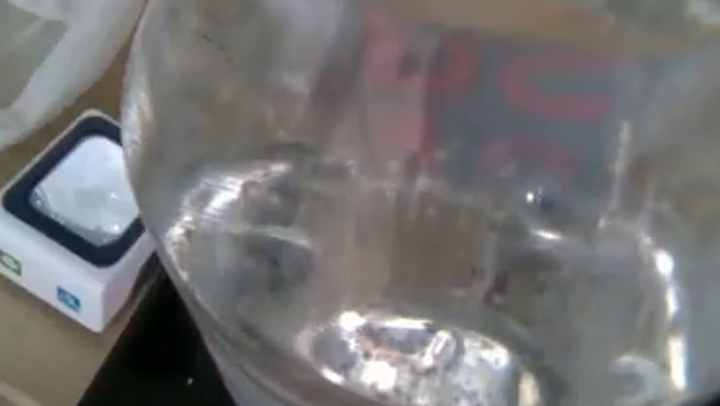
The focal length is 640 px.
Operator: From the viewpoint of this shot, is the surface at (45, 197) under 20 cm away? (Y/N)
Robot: N.
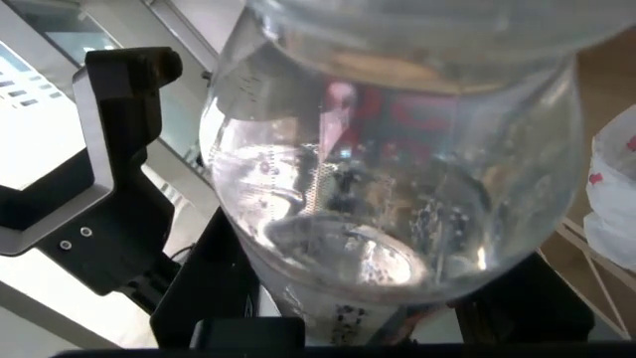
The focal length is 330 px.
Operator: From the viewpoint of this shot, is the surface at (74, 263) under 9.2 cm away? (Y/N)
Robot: N.
